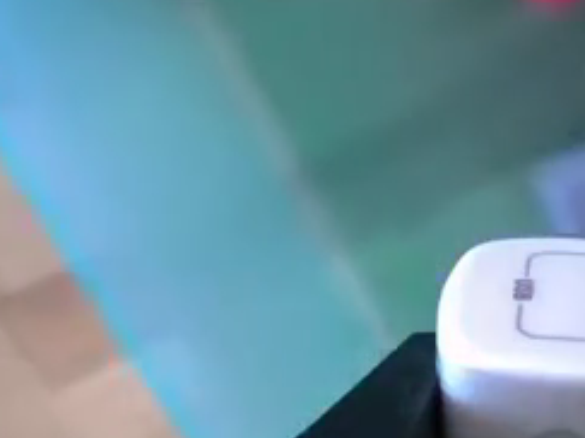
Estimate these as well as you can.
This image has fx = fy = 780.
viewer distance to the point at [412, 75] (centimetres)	15.5
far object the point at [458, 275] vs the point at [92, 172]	point at [92, 172]
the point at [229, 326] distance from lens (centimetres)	17.8
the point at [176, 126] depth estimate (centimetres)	17.0
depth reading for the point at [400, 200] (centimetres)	16.2
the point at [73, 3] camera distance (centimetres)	17.0
